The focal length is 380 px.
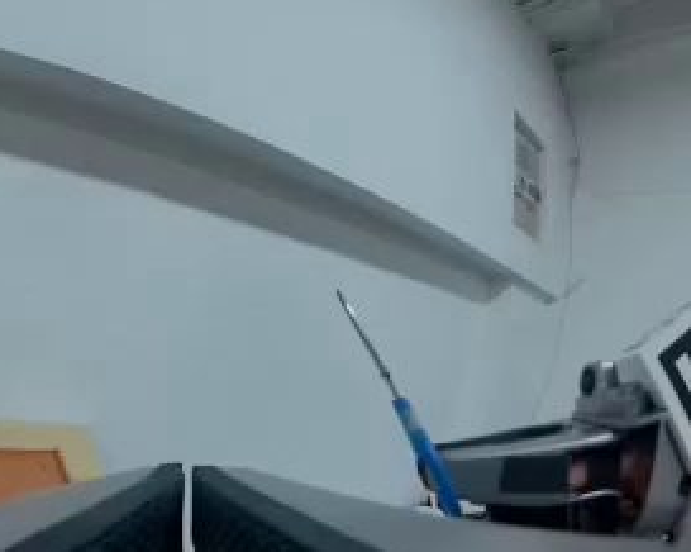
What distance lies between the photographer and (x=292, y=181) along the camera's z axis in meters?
1.123

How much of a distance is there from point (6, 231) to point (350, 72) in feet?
3.438

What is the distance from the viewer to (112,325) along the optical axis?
771 mm

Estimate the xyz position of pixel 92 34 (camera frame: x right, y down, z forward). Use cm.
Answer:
(-46.6, -51.0, 57.6)

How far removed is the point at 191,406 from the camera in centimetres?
93.6

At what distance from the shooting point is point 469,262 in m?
1.862

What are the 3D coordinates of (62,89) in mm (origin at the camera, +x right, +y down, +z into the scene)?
(-569, -419, 609)

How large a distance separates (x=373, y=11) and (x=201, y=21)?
2.299ft

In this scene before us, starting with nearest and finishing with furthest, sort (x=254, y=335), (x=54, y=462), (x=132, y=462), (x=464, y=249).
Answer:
(x=54, y=462) → (x=132, y=462) → (x=254, y=335) → (x=464, y=249)

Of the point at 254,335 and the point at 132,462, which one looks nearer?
the point at 132,462

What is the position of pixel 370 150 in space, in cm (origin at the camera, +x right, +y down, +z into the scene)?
(8.7, -37.4, 117.2)

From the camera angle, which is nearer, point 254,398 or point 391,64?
point 254,398

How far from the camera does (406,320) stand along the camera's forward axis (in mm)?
1577

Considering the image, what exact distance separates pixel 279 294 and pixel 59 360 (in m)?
0.640

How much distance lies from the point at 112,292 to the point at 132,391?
0.262 m

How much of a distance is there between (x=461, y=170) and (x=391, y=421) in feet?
3.362

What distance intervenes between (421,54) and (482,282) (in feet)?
3.614

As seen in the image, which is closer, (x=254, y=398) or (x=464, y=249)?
(x=254, y=398)

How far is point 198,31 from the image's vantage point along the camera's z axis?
75.6cm

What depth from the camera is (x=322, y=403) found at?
1.288 meters

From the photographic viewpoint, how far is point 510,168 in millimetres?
1944

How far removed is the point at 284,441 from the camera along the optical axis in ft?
3.892

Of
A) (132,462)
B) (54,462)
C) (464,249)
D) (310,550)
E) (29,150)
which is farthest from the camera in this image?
(464,249)
